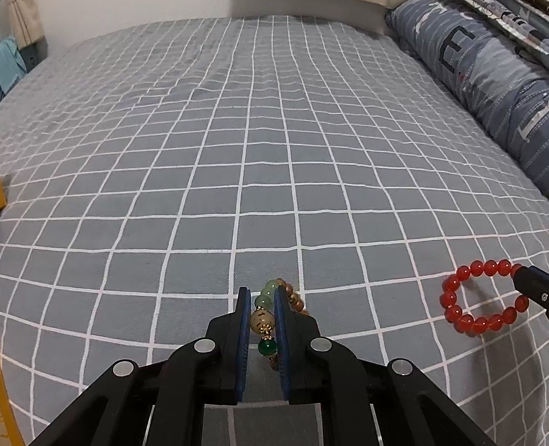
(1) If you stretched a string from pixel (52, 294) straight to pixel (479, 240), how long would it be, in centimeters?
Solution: 40.6 centimeters
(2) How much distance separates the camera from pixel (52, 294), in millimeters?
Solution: 147 millimeters
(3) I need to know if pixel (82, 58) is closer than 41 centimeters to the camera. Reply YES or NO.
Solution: NO
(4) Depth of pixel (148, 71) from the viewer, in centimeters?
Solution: 48.4 centimeters
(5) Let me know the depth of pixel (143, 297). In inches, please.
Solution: 6.3 inches
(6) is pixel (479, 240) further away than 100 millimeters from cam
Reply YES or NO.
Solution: YES
